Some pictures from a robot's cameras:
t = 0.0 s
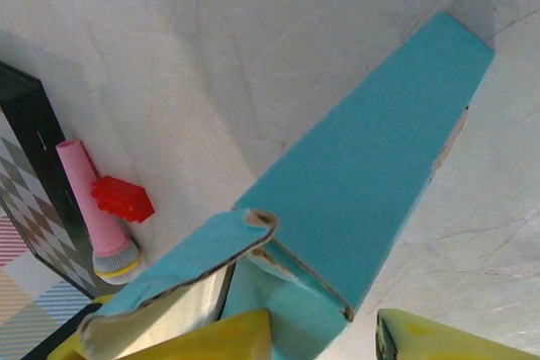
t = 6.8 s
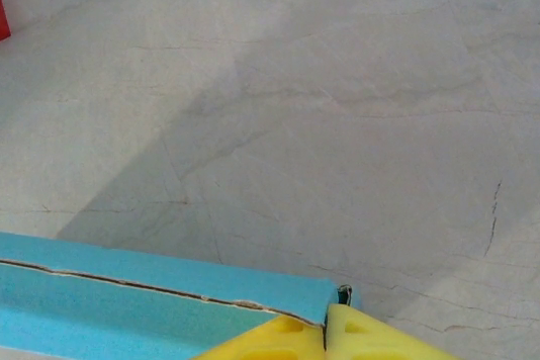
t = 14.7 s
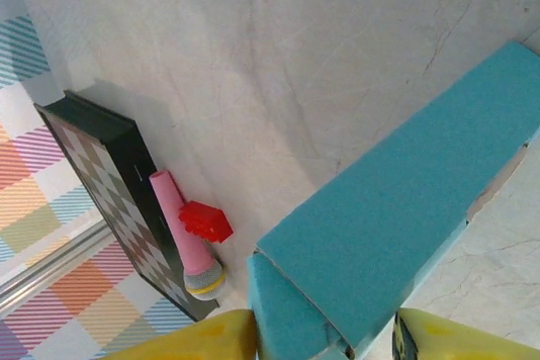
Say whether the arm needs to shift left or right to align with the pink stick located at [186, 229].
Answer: left
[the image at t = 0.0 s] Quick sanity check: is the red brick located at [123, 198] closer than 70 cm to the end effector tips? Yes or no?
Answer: Yes.
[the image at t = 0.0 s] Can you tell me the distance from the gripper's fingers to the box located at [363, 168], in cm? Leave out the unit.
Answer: 4
